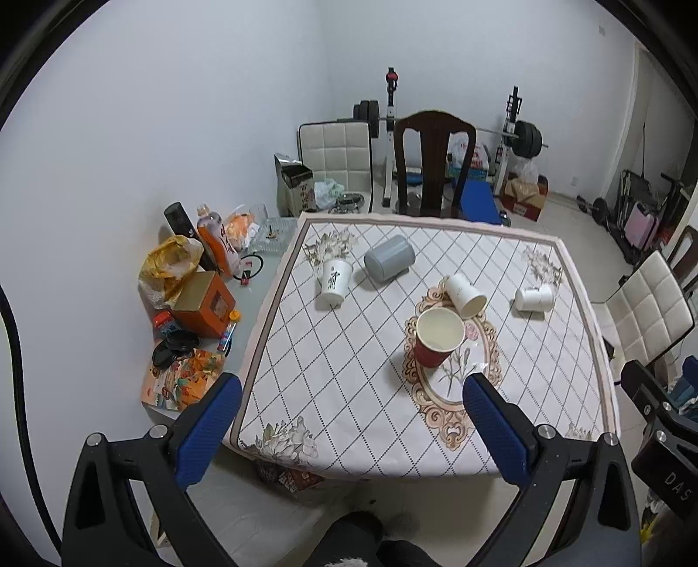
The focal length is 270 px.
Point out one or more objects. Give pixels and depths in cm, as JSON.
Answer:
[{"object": "grey cup", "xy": [388, 259], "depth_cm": 61.5}, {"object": "white printed cup", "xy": [334, 281], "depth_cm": 60.2}, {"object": "patterned cloth", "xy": [349, 393], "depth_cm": 50.1}, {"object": "red paper cup", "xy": [437, 336], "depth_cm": 45.0}, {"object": "white paper cup", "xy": [465, 296], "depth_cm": 54.5}, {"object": "cluttered side shelf", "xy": [257, 296], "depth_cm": 67.2}]

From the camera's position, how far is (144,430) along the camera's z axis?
0.487 m

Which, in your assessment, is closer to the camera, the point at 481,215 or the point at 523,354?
the point at 523,354

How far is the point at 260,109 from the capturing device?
891 millimetres

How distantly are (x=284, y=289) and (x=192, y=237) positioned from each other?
28.6 centimetres

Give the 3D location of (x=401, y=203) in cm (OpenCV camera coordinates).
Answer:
(27.9, -50.8, 139.1)

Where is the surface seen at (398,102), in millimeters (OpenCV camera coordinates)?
(399, -1624, 1804)

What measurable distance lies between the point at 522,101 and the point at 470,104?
0.519 metres

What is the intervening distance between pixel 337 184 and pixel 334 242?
0.793m

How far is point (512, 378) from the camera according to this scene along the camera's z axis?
1.570ft

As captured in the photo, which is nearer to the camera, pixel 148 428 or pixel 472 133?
pixel 148 428

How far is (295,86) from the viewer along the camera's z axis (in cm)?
114.9

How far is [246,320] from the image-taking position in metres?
0.629

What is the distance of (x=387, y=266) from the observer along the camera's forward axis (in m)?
0.615

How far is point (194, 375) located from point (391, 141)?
2.196 meters

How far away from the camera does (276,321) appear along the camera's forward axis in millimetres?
616

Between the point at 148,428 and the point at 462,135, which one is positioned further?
the point at 462,135

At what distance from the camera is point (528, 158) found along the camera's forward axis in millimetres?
1649
